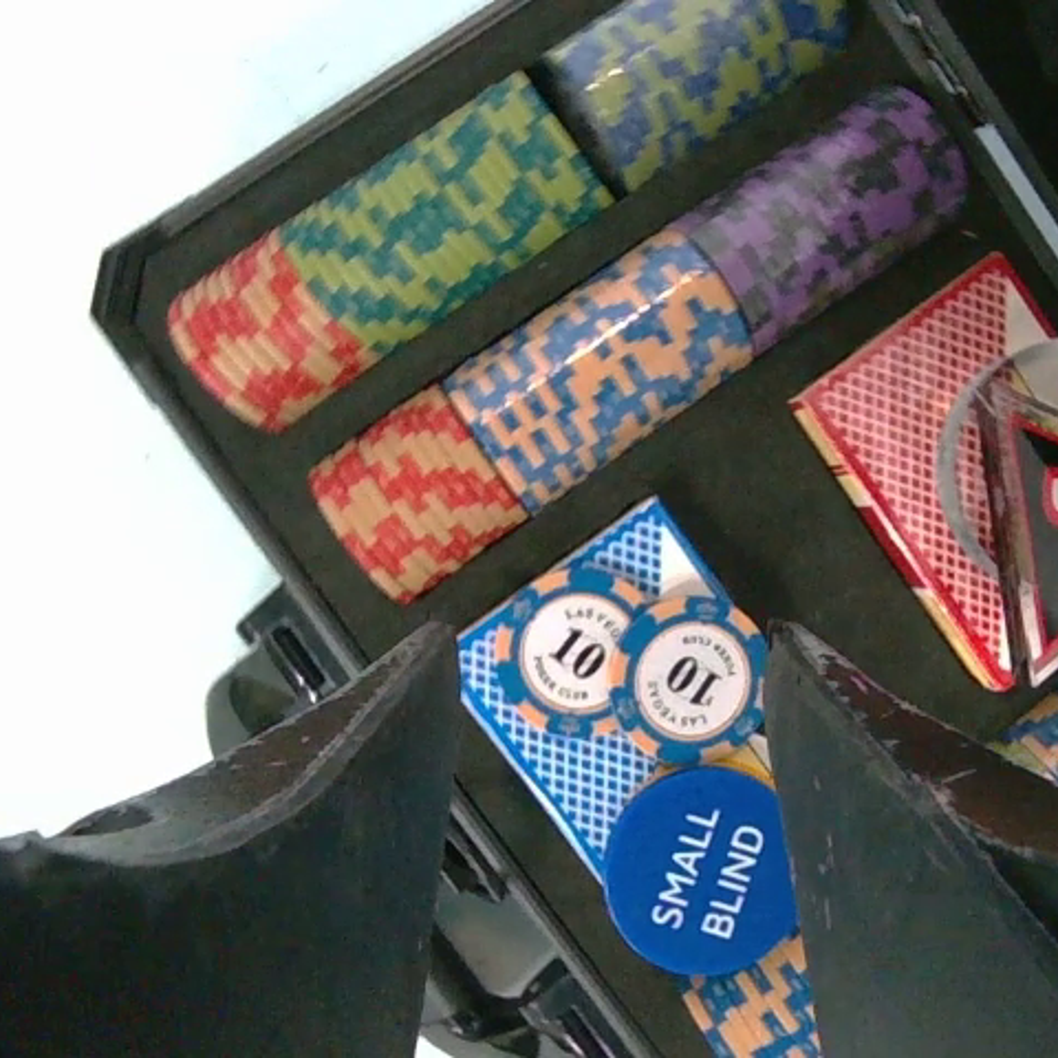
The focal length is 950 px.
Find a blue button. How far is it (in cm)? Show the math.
Position in the image: (699, 893)
Opposite edges: (682, 772), (711, 975)
Apparent span = √((711 - 682)² + (975 - 772)²) = 205 px
Physical span ≈ 4.8 cm
Distance from the camera = focal length × physical span / apparent span = 950 × 4.8 / 205 = 22.2 cm
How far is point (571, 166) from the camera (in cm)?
22.1
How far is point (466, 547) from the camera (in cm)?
22.4
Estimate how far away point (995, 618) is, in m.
0.236
